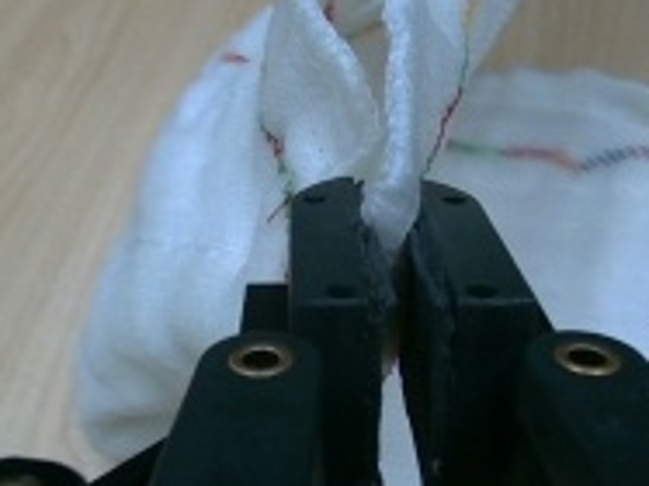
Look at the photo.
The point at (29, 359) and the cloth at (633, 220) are 0.16 m apart.
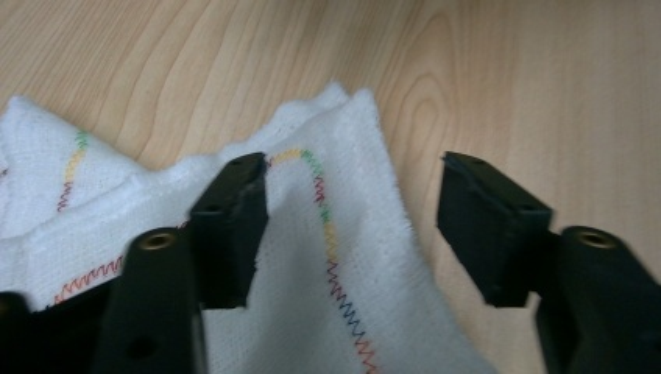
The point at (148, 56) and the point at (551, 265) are 0.18 m apart.
